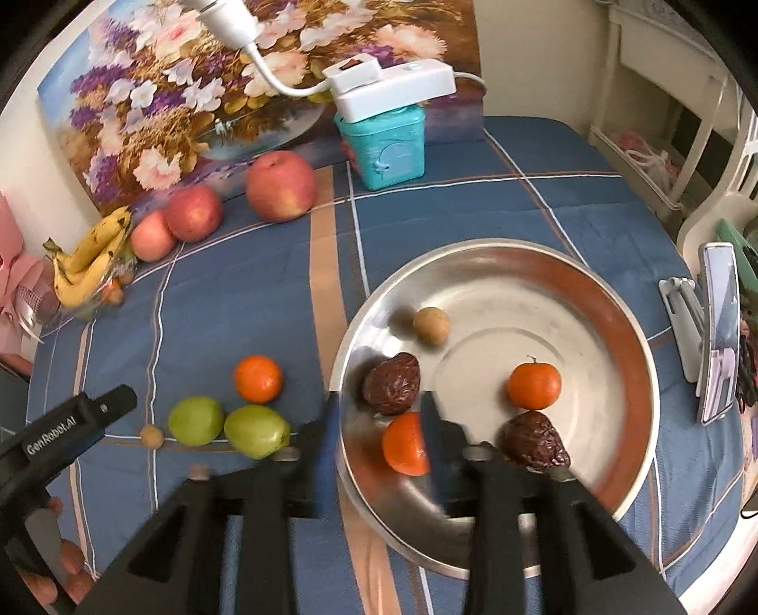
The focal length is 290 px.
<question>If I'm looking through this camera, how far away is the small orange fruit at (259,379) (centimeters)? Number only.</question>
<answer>18.7</answer>
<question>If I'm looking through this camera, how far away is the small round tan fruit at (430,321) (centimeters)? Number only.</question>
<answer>19.4</answer>
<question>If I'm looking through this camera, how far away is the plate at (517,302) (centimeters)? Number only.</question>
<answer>20.7</answer>
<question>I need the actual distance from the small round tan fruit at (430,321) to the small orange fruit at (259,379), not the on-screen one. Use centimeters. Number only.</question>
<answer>12.4</answer>
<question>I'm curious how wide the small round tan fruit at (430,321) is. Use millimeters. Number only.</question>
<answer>26</answer>
